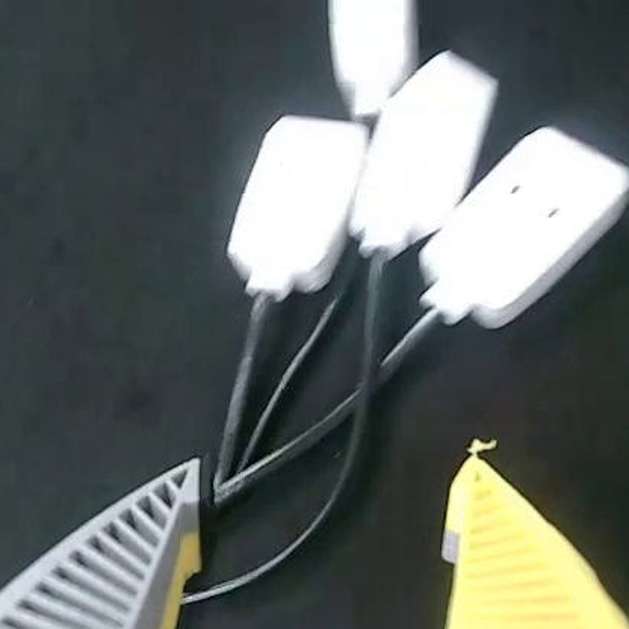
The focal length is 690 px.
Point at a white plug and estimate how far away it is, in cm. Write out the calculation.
Position in the image: (555, 192)
Edges: (440, 309), (597, 151)
Apparent size = √((597 - 440)² + (309 - 151)²) = 223 px
Physical size ≈ 5.7 cm
Distance from the camera = focal length · physical size / apparent size = 690 · 5.7 / 223 = 17.6 cm
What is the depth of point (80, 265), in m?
0.232
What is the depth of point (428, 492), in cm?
17.9
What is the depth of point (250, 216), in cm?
20.1
